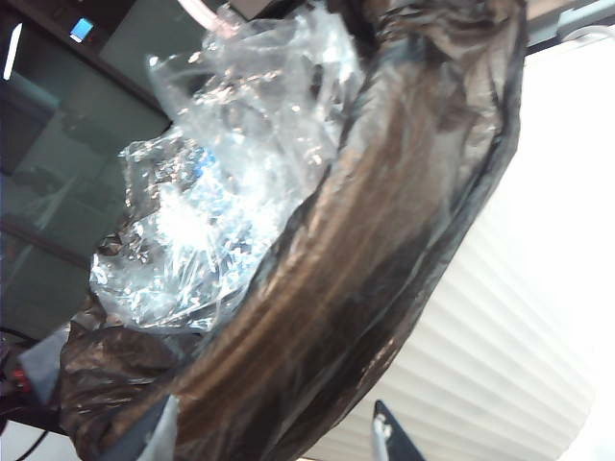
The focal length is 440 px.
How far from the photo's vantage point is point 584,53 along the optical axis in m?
0.425

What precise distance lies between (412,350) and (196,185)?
0.446ft

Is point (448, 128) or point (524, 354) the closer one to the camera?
point (448, 128)

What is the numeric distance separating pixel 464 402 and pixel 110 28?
328.3cm

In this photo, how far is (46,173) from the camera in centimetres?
260.8

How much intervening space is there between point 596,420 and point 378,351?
21.6cm

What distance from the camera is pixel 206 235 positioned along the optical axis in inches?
8.42

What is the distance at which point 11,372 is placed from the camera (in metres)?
0.363

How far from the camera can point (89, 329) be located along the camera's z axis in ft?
0.764

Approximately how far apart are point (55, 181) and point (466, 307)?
295.0 cm

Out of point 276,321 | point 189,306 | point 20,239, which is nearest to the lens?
point 276,321

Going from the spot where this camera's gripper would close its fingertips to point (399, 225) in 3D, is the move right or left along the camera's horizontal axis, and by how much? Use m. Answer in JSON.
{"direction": "right", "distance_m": 0.035}

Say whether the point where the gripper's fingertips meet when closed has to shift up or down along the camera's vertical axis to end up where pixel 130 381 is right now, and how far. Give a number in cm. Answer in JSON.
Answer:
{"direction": "down", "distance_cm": 2.7}

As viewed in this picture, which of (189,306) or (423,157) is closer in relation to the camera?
(423,157)

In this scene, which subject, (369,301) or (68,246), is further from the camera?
(68,246)

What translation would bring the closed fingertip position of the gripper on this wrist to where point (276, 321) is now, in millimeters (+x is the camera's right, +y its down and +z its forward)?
(-1, -11, 27)

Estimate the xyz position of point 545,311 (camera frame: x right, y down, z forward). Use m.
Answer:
(0.115, 0.041, 0.217)

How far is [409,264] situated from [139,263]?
0.460 ft

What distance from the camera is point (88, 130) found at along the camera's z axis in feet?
8.975

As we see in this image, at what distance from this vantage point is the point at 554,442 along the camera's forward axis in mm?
256

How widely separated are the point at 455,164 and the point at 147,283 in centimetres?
14.7

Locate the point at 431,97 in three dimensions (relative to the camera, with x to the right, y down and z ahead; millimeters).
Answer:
(38, -42, 140)

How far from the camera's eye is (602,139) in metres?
0.364

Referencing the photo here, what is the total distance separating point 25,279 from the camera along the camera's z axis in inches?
99.28

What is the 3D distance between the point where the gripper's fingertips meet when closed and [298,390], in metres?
0.037

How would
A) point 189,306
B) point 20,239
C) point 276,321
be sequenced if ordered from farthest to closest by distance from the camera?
1. point 20,239
2. point 189,306
3. point 276,321

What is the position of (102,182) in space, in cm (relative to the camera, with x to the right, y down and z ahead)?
(-132.3, -29.0, 275.6)
